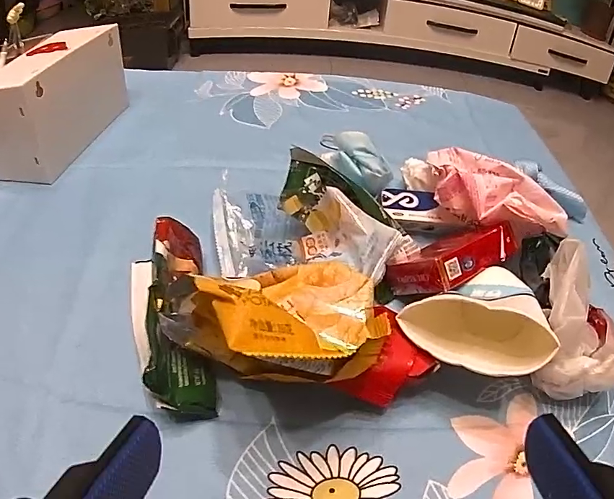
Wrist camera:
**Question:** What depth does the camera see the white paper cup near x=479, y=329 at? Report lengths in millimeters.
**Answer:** I'd estimate 228 millimeters.

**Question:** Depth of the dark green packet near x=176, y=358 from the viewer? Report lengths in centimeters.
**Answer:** Maybe 26 centimeters.

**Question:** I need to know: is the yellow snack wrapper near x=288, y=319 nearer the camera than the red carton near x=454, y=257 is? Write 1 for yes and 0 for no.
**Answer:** 1

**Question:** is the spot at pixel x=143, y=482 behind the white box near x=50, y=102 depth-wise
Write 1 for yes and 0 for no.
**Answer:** 0

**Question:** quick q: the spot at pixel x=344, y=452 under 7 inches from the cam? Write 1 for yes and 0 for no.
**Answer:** 0

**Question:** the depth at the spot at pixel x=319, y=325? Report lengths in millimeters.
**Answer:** That's 211 millimeters.

